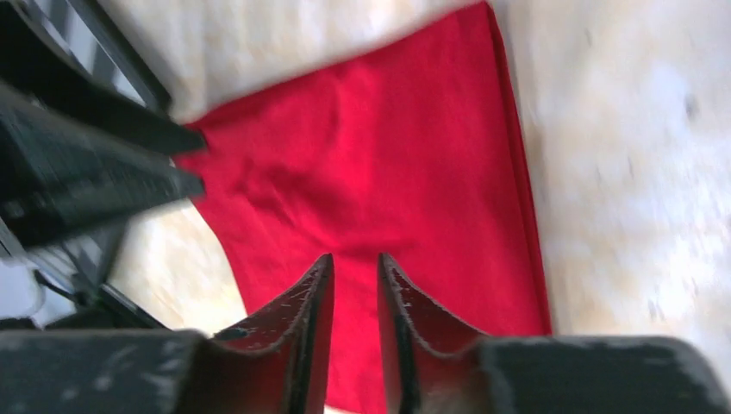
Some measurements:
Operator: Please estimate the fingertips' distance from the cloth at (361,163). [cm]
Robot: It measures 7.9 centimetres.
